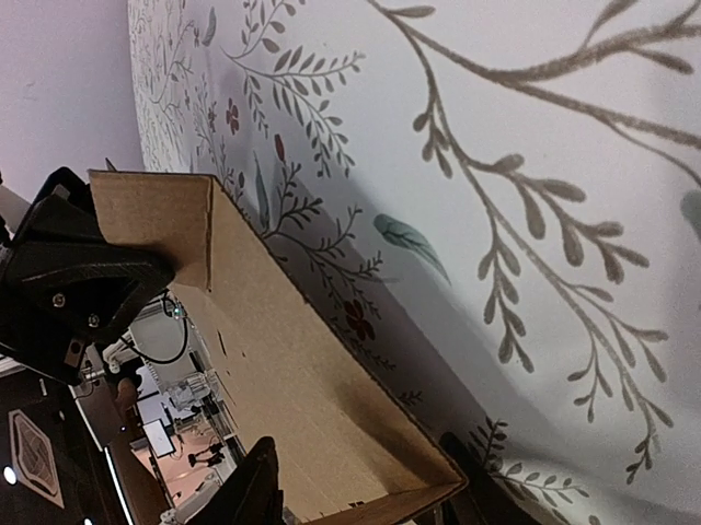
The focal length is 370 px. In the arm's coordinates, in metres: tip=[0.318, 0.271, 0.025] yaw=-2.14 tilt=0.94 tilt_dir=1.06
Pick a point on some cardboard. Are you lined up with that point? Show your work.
Cardboard: pixel (358, 464)
Spot straight below the gripper: (363, 449)
Gap right in the image: about -0.002 m
Gap up in the image: about -0.011 m
Image right, in the arm's axes = (cos(yaw), sin(yaw)) = (cos(-2.14), sin(-2.14)) = (-0.539, -0.842)
Image up, in the arm's axes = (-sin(yaw), cos(yaw)) = (0.842, -0.539)
Move = gap right * image right + gap up * image up = -0.002 * (-0.539, -0.842) + (-0.011) * (0.842, -0.539) = (-0.008, 0.008) m
New position = tip + move = (0.318, 0.271) + (-0.008, 0.008) = (0.310, 0.279) m
Distance to move = sqrt((-0.008)^2 + 0.008^2) = 0.011 m
Lined up (within 0.02 m)? 0.011 < 0.02, so yes
